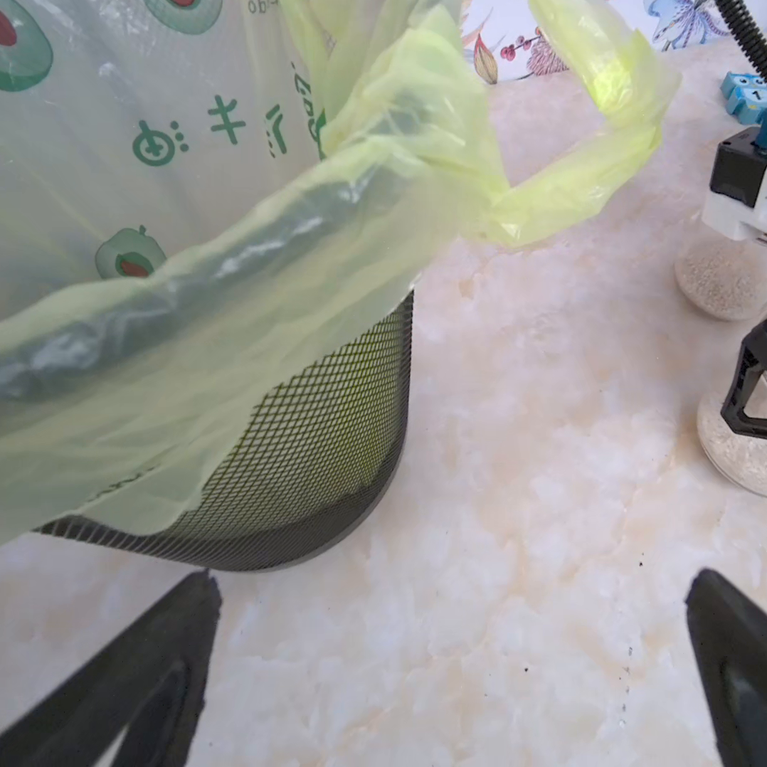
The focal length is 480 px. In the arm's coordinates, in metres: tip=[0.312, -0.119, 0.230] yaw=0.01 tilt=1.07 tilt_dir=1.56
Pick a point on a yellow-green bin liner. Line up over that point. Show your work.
Yellow-green bin liner: pixel (1, 156)
Going straight down, the gripper lands at: (442, 652)
Gap right in the image ≈ -0.195 m
Gap up in the image ≈ 0.164 m
Image right, in the arm's axes = (cos(yaw), sin(yaw)) = (cos(0.01), sin(0.01)) = (1.000, 0.010)
Image up, in the arm's axes = (-sin(yaw), cos(yaw)) = (-0.010, 1.000)
Move = gap right × image right + gap up × image up = -0.195 × (1.000, 0.010) + 0.164 × (-0.010, 1.000) = (-0.197, 0.162) m
New position = tip + move = (0.312, -0.119) + (-0.197, 0.162) = (0.115, 0.043) m
Length of the move = √((-0.197)² + 0.162²) = 0.255 m
Lined up already (within 0.02 m)? 0.255 ≥ 0.02, so no
